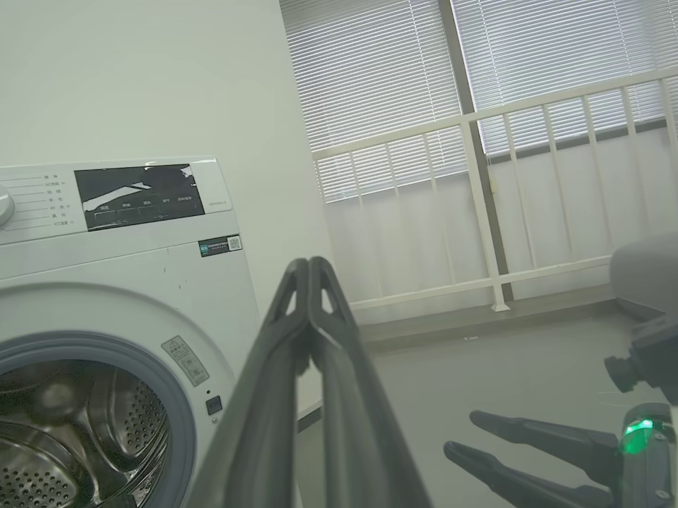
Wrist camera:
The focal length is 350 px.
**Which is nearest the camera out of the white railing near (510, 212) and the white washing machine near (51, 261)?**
The white washing machine.

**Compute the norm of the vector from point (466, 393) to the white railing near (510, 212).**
Around 1.06 meters.

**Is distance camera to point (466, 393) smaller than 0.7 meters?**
No.

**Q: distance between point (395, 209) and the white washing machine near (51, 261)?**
Around 1.69 meters.

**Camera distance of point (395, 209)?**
Around 1.92 meters.

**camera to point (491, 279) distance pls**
Around 1.89 meters.

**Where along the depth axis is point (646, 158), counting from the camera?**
Around 1.67 meters.

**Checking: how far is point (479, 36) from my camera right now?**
Around 1.69 meters.

